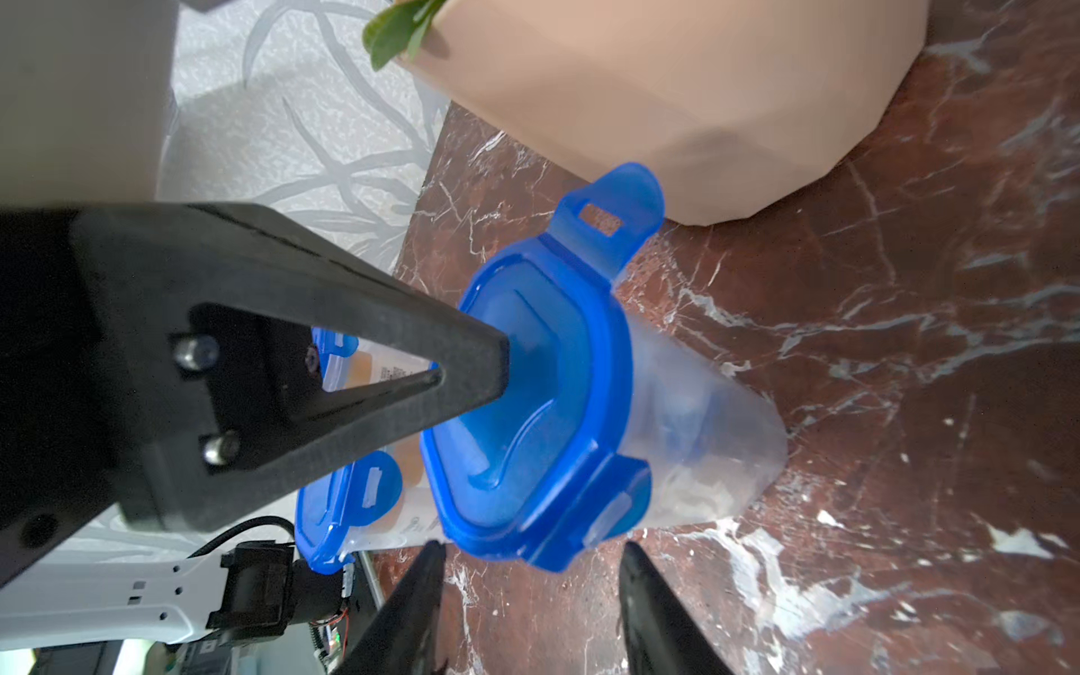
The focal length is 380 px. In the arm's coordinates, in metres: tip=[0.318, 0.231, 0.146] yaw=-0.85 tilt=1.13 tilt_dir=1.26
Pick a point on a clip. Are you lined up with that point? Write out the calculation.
Clip: pixel (620, 507)
Spot straight below the gripper: (529, 556)
Error right in the image ≈ 0.023 m
Error up in the image ≈ 0.010 m
Image right, in the arm's axes = (cos(yaw), sin(yaw)) = (cos(-0.85), sin(-0.85)) = (0.660, -0.751)
Image up, in the arm's axes = (-sin(yaw), cos(yaw)) = (0.751, 0.660)
Move = error right × image right + error up × image up = 0.023 × (0.660, -0.751) + 0.010 × (0.751, 0.660) = (0.023, -0.011) m
Goal = tip + move = (0.318, 0.231) + (0.023, -0.011) = (0.341, 0.220) m
Length of the move = √(0.023² + (-0.011)²) = 0.025 m
Lined up (within 0.02 m)? 0.025 ≥ 0.02, so no
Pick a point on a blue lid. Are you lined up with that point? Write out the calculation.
Blue lid: pixel (526, 381)
Spot straight below the gripper: (529, 556)
Error right in the image ≈ 0.007 m
Error up in the image ≈ 0.039 m
Image right, in the arm's axes = (cos(yaw), sin(yaw)) = (cos(-0.85), sin(-0.85)) = (0.660, -0.751)
Image up, in the arm's axes = (-sin(yaw), cos(yaw)) = (0.751, 0.660)
Move = error right × image right + error up × image up = 0.007 × (0.660, -0.751) + 0.039 × (0.751, 0.660) = (0.034, 0.020) m
Goal = tip + move = (0.318, 0.231) + (0.034, 0.020) = (0.352, 0.251) m
Length of the move = √(0.034² + 0.020²) = 0.039 m
Lined up (within 0.02 m)? 0.039 ≥ 0.02, so no
